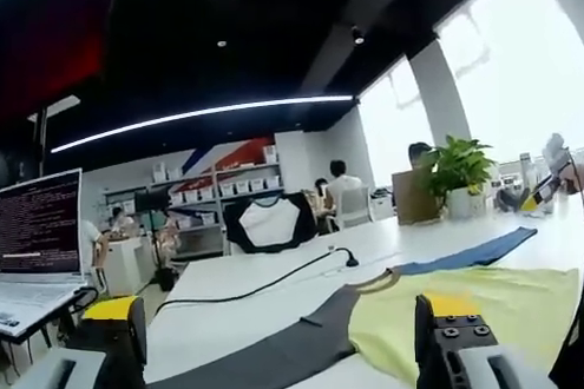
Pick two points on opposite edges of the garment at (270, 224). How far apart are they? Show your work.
Real size ≈ 47.2 cm
Edge pixels: (226, 230), (314, 219)
Size in the image = √((314 - 226)² + (230 - 219)²) = 89 px
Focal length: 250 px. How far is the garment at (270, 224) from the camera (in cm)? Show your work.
Depth = focal length · real size / size in the image = 250 · 47.2 / 89 = 132.6 cm
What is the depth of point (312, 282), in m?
0.608
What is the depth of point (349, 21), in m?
2.256
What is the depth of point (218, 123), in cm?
486.8
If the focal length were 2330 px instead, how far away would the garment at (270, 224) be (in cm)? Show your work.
Depth = focal length · real size / size in the image = 2330 · 47.2 / 89 = 1235.7 cm
